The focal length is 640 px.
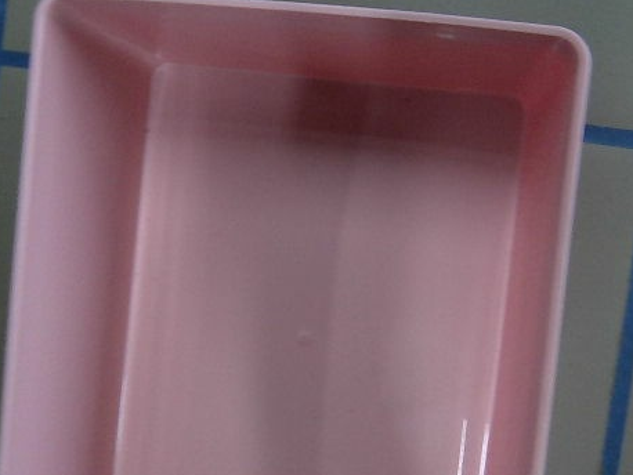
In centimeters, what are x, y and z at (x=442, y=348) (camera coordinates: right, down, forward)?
(7.3, 6.5, 37.0)

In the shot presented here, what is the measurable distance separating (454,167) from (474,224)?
0.114 ft

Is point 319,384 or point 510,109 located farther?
point 319,384

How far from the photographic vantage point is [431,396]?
37.2 cm

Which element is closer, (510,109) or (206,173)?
(510,109)

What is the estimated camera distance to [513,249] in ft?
1.16

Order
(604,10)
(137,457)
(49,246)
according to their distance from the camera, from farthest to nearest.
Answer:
(137,457)
(604,10)
(49,246)

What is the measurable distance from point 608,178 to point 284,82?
0.20 metres

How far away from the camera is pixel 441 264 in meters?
0.37

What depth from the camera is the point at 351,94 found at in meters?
0.37

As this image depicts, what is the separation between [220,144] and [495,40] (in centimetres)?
18.0

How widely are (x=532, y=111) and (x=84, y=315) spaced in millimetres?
271

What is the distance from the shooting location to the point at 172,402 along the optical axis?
1.316ft

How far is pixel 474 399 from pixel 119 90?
0.27 meters

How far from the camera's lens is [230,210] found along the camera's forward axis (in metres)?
0.39

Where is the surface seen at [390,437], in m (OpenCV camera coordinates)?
(0.044, 0.117, 0.378)

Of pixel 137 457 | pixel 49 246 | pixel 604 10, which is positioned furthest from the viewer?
pixel 137 457

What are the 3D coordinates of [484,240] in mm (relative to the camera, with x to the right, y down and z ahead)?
(96, 2, 363)

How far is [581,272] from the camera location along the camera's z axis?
35.6cm

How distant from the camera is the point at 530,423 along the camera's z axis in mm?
280

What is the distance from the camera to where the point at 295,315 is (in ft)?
1.26

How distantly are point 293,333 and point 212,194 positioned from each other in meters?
0.10

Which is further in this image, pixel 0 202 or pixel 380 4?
pixel 0 202
